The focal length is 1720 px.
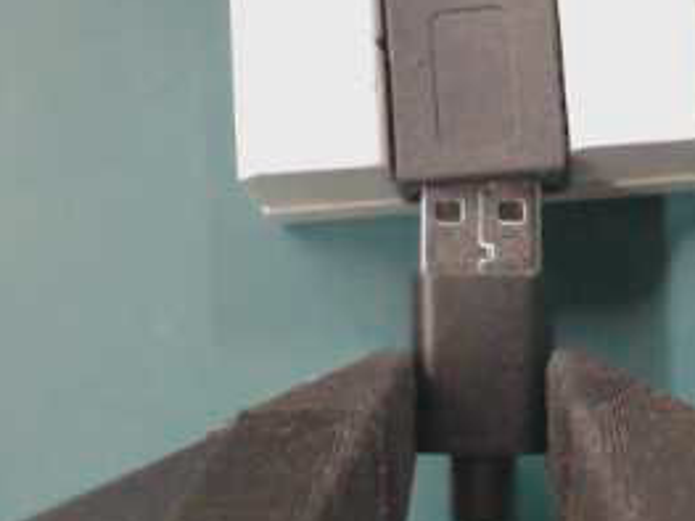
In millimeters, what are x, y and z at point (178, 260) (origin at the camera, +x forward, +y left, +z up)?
(148, 14, 0)

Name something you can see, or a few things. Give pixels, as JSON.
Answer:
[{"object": "USB cable", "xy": [482, 302]}]

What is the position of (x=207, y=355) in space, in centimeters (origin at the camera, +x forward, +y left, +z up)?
(14.6, 1.2, -0.8)

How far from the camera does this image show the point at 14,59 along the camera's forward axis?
6.05 inches

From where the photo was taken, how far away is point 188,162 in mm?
149

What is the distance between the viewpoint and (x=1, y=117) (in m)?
0.153

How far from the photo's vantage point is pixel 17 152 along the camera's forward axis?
0.152 meters

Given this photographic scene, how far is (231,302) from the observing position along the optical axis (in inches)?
5.76

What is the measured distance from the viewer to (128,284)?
14.8cm

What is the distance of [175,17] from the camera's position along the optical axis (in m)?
0.151

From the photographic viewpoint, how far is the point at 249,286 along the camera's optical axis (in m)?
0.146
